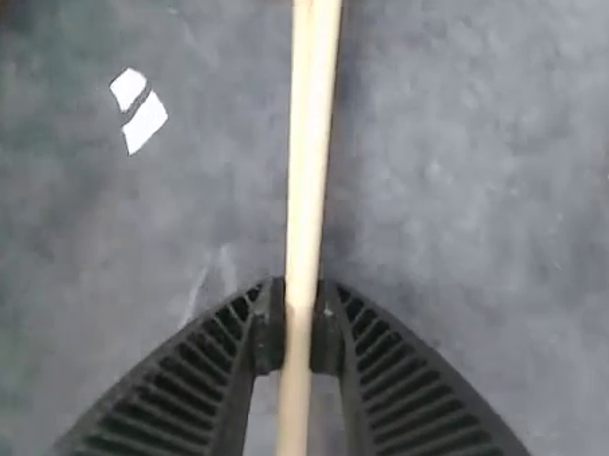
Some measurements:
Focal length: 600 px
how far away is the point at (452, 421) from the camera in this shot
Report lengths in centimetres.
Its depth is about 9.0 centimetres.

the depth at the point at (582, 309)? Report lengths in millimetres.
127 millimetres from the camera.

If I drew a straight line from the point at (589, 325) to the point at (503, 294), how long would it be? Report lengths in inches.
The distance is about 0.8 inches.

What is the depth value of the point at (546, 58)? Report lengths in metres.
I'd say 0.116 metres.

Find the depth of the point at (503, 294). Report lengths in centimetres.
Approximately 12.8 centimetres.

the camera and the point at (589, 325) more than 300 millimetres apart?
No.

